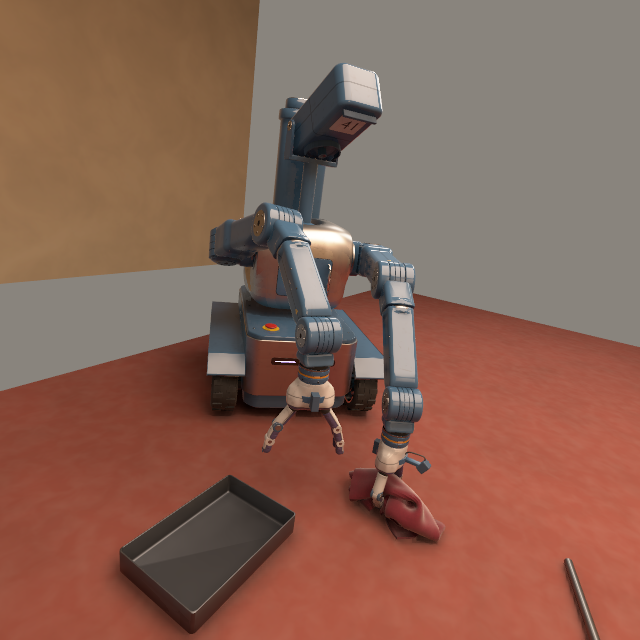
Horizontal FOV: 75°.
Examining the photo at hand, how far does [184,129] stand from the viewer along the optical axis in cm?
281.2

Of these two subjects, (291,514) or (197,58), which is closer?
(291,514)

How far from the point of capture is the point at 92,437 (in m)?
1.029

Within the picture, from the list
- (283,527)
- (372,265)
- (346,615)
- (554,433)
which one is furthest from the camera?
(554,433)

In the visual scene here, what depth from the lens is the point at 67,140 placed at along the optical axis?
7.305 feet

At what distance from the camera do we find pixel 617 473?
3.872 feet

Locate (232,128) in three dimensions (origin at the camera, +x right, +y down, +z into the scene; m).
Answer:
(-0.665, -1.456, 3.161)

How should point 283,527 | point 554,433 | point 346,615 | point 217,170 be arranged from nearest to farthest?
1. point 346,615
2. point 283,527
3. point 554,433
4. point 217,170

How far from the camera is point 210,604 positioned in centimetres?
62.9

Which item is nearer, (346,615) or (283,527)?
(346,615)

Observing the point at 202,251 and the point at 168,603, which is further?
the point at 202,251

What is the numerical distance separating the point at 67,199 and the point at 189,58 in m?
1.240

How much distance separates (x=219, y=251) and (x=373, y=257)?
0.422 meters

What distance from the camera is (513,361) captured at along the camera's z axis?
2008 mm

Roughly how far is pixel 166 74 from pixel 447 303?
2428mm

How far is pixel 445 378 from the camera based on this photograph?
1.691m

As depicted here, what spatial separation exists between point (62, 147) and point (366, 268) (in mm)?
1982

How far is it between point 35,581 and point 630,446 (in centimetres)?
160.7

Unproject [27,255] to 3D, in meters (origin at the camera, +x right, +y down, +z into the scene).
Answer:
(-1.553, -0.342, 2.207)

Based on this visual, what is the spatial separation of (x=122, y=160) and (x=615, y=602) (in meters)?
2.871

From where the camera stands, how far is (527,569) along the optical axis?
0.811 meters

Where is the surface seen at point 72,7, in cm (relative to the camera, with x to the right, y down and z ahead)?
(-124.4, -157.1, 209.0)

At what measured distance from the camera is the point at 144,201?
270.0 centimetres
